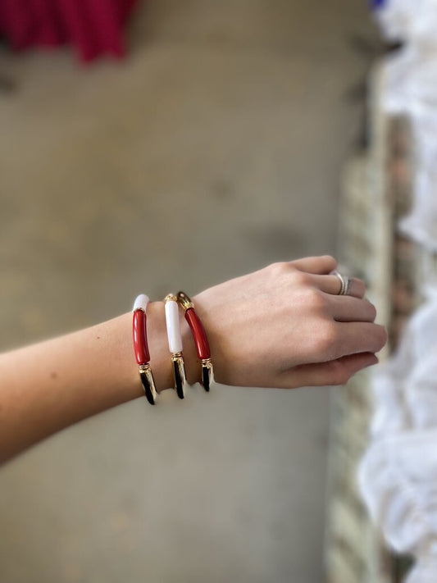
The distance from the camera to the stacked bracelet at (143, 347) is 50.0 cm.
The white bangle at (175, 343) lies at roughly 50.3 cm from the camera.
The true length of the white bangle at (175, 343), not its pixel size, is 6.5 cm.
